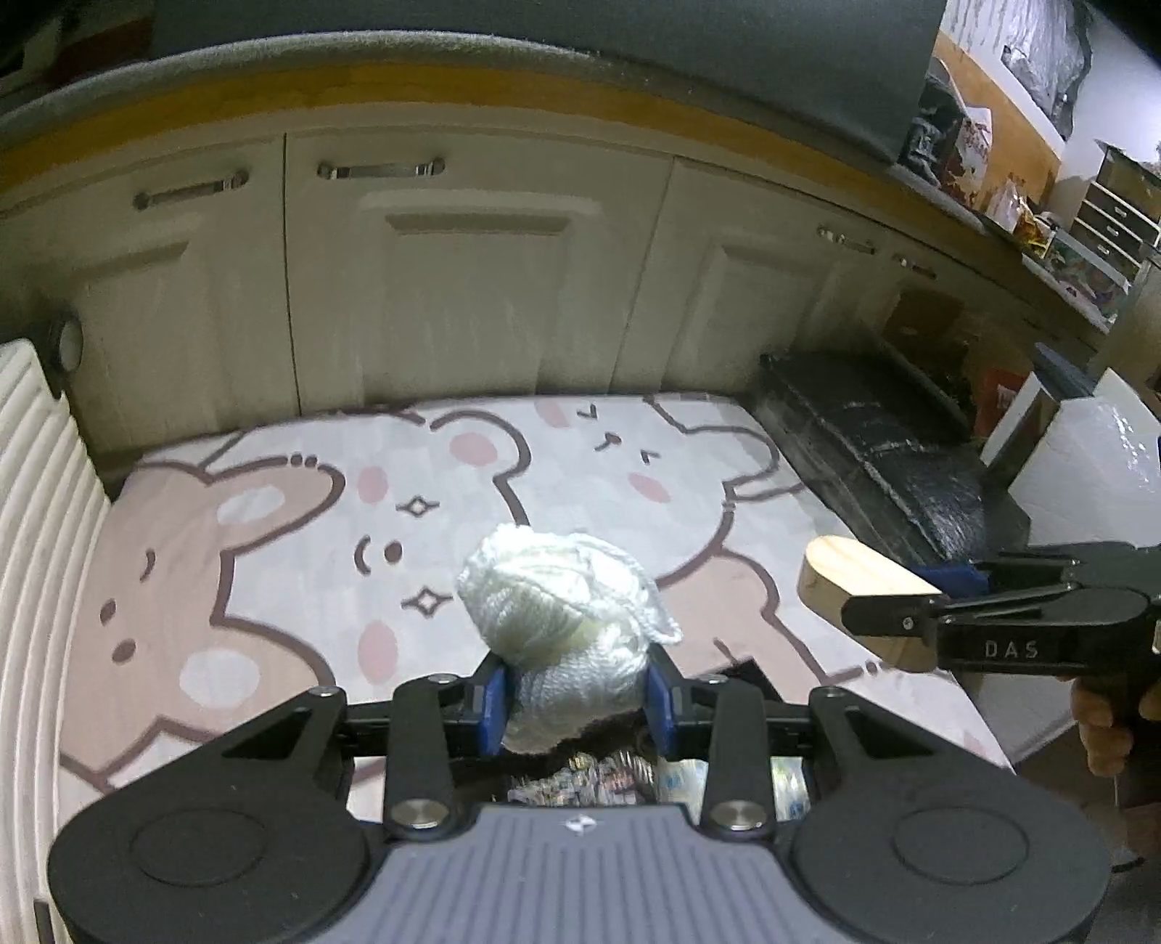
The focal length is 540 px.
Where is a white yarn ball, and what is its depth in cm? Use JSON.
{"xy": [563, 603], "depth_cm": 11.7}
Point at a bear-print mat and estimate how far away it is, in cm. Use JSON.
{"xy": [290, 523], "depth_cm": 36.5}
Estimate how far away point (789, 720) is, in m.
0.084
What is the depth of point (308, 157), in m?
0.314
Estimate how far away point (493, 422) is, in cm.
49.5
